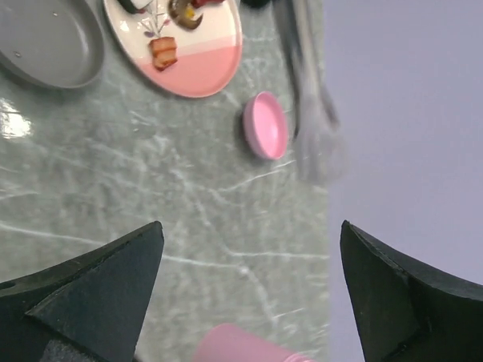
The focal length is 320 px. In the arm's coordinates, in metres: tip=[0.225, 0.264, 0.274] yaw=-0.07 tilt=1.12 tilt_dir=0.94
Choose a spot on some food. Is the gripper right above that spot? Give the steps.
Food: at (163, 47)
Spot straight below the gripper: (69, 206)
Gap right in the picture ≈ 0.097 m
Gap up in the picture ≈ 0.194 m
Picture right, in the arm's axes = (cos(yaw), sin(yaw)) = (cos(-0.07), sin(-0.07)) = (0.998, -0.070)
Picture up, in the arm's axes = (-sin(yaw), cos(yaw)) = (0.070, 0.998)
Move = gap right × picture right + gap up × picture up = 0.097 × (0.998, -0.070) + 0.194 × (0.070, 0.998) = (0.110, 0.187) m
Goal = tip + move = (0.225, 0.264) + (0.110, 0.187) = (0.335, 0.451) m
Distance to move = √(0.110² + 0.187²) = 0.217 m
Lined up (within 0.02 m)? 0.217 ≥ 0.02, so no
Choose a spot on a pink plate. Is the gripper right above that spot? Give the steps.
Pink plate: at (266, 130)
Spot straight below the gripper: (69, 206)
Gap right in the picture ≈ 0.306 m
Gap up in the picture ≈ 0.123 m
Picture right, in the arm's axes = (cos(yaw), sin(yaw)) = (cos(-0.07), sin(-0.07)) = (0.998, -0.070)
Picture up, in the arm's axes = (-sin(yaw), cos(yaw)) = (0.070, 0.998)
Move = gap right × picture right + gap up × picture up = 0.306 × (0.998, -0.070) + 0.123 × (0.070, 0.998) = (0.314, 0.101) m
Goal = tip + move = (0.225, 0.264) + (0.314, 0.101) = (0.539, 0.365) m
Distance to move = √(0.314² + 0.101²) = 0.330 m
Lined up (within 0.02 m)? 0.330 ≥ 0.02, so no
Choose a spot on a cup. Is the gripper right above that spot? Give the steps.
Cup: at (232, 355)
Spot straight below the gripper: (69, 206)
Gap right in the picture ≈ 0.180 m
Gap up in the picture ≈ -0.207 m
Picture right, in the arm's axes = (cos(yaw), sin(yaw)) = (cos(-0.07), sin(-0.07)) = (0.998, -0.070)
Picture up, in the arm's axes = (-sin(yaw), cos(yaw)) = (0.070, 0.998)
Move = gap right × picture right + gap up × picture up = 0.180 × (0.998, -0.070) + (-0.207) × (0.070, 0.998) = (0.165, -0.219) m
Goal = tip + move = (0.225, 0.264) + (0.165, -0.219) = (0.390, 0.045) m
Distance to move = √(0.165² + (-0.219)²) = 0.274 m
Lined up (within 0.02 m)? 0.274 ≥ 0.02, so no
